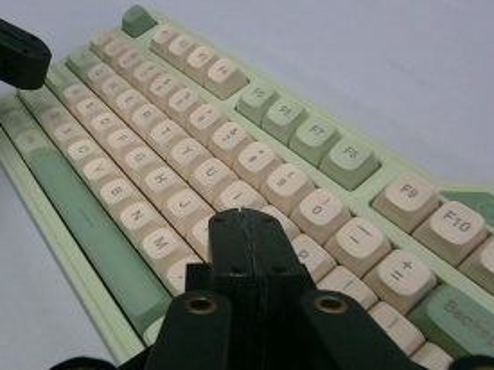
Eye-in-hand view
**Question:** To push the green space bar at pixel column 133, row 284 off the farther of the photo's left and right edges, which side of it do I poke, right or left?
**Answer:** left

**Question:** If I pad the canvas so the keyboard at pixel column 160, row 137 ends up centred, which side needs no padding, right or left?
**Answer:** right

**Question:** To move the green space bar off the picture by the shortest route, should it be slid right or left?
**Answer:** left

